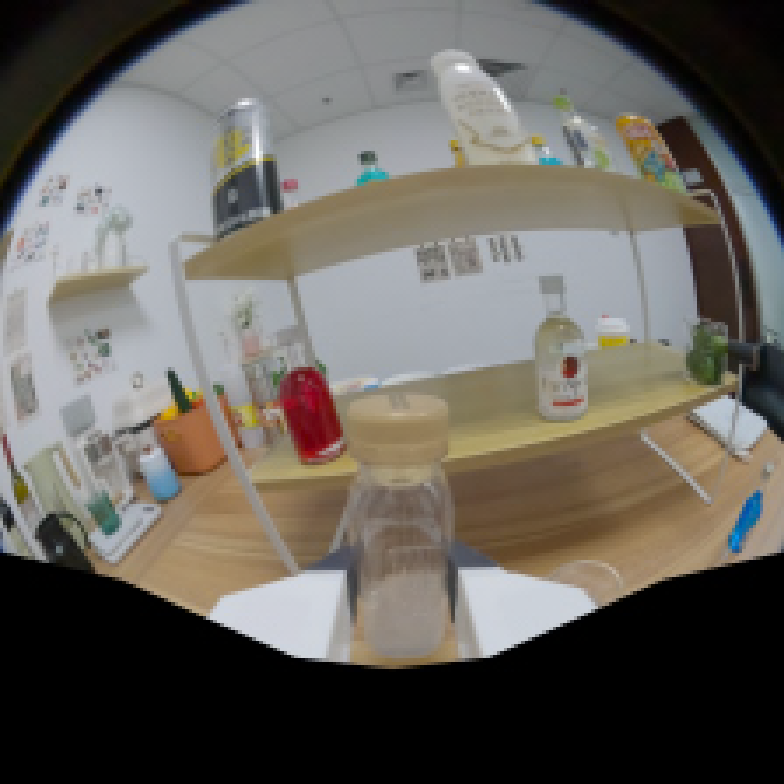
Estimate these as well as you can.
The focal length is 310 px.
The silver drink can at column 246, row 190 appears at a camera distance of 0.154 meters.
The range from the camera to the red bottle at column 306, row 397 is 0.203 meters.
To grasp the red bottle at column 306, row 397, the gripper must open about 0.032 meters.
